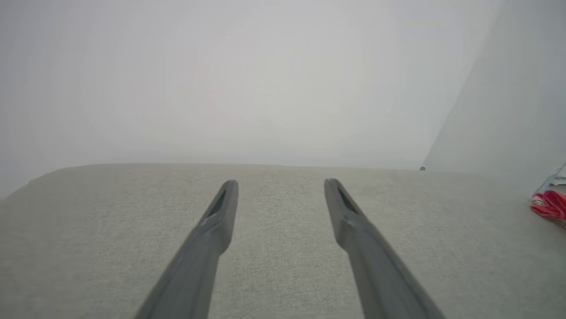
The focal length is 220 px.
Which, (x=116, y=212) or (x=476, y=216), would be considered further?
(x=476, y=216)

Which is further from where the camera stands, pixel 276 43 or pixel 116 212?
pixel 276 43

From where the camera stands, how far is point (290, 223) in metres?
0.29

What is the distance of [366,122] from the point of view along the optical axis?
636 mm

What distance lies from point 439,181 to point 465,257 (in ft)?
0.73

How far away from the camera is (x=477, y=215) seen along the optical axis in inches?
13.93

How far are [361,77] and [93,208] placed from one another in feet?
1.99

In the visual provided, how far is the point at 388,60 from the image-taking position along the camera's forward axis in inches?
22.02

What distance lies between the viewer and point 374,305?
0.06 meters

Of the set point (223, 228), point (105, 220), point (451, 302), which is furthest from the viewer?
point (105, 220)

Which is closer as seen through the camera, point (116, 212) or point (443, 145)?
point (116, 212)

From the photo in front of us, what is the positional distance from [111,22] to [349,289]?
574 millimetres

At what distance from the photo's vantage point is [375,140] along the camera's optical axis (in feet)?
2.22

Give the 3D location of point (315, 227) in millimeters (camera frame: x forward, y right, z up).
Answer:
(285, 46, -101)

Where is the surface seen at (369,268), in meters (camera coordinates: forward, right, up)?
(0.060, 0.025, -0.033)

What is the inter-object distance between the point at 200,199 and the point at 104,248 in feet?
0.40

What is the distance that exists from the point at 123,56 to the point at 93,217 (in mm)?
327

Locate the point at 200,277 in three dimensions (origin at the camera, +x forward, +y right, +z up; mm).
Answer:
(61, -23, -36)

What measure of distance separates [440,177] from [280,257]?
0.43 metres

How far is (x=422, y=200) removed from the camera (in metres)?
0.38

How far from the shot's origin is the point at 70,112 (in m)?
0.45

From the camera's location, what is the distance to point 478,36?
57.6 centimetres

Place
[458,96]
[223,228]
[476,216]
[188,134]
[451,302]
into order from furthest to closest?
[458,96]
[188,134]
[476,216]
[451,302]
[223,228]
